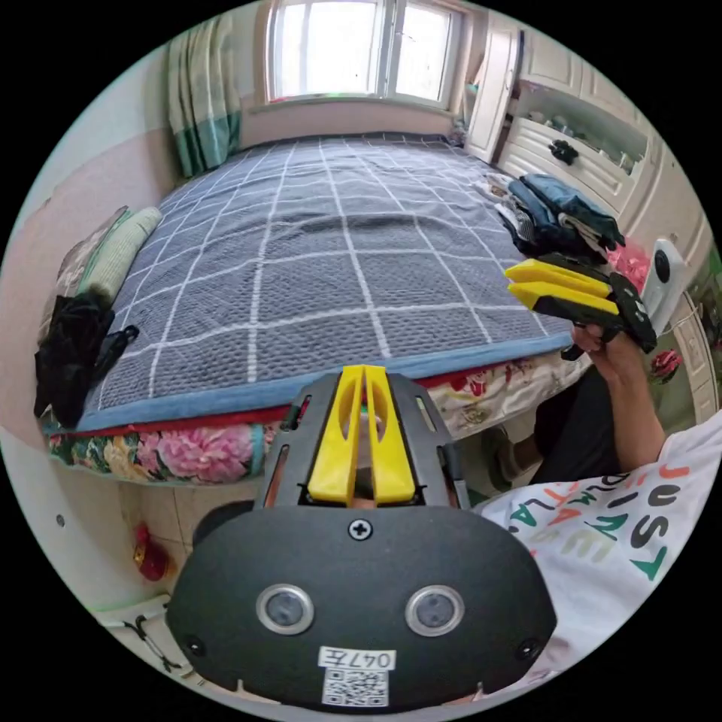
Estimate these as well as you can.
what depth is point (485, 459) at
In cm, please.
67 cm
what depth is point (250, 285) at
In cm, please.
34 cm
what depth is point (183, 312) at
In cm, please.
30 cm
